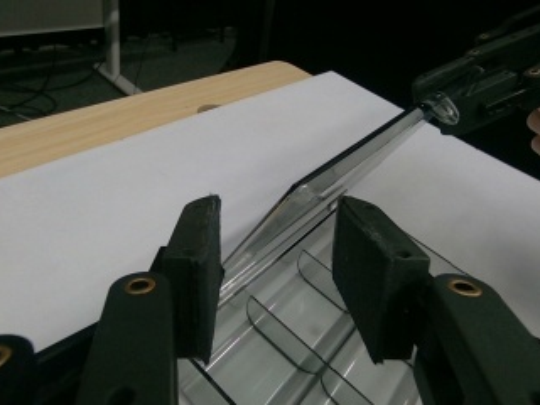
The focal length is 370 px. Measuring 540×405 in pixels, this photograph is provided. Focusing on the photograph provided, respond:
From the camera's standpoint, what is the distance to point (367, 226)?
0.083 meters

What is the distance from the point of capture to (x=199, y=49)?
2.287 m

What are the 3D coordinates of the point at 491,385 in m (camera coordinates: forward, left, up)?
(0.049, -0.028, -0.023)

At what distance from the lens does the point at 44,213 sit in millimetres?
262

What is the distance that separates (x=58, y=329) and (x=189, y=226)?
179 mm

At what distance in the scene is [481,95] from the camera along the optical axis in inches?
7.95

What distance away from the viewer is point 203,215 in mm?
86

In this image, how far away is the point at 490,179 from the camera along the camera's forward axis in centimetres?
47.7

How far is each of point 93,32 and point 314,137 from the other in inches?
76.90

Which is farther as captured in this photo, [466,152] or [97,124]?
[466,152]

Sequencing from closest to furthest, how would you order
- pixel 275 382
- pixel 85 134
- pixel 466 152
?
pixel 275 382
pixel 85 134
pixel 466 152

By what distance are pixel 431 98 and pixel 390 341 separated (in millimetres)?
196

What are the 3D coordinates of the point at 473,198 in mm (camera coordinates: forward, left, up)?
(433, -232, 5)

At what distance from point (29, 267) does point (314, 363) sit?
0.638 feet

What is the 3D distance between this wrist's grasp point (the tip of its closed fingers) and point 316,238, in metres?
0.202

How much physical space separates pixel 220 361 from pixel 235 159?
208mm

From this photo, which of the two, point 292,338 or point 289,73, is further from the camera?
point 289,73

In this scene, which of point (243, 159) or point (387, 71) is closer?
point (243, 159)

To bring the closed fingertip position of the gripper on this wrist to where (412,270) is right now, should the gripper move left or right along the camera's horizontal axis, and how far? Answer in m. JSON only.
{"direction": "right", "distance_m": 0.025}

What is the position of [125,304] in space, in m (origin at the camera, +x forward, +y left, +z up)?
(0.059, 0.024, -0.017)

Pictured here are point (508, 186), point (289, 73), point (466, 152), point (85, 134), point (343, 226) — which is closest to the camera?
point (343, 226)

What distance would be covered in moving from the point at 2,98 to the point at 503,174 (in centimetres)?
173.3

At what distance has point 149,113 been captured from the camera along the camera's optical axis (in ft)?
1.420

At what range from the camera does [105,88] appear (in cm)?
167.6

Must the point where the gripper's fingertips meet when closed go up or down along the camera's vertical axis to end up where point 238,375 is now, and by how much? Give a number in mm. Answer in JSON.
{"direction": "down", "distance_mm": 94}

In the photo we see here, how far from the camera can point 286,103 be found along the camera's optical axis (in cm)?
48.9

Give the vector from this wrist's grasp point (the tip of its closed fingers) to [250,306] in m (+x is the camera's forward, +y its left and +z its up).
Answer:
(0.134, 0.016, -0.063)
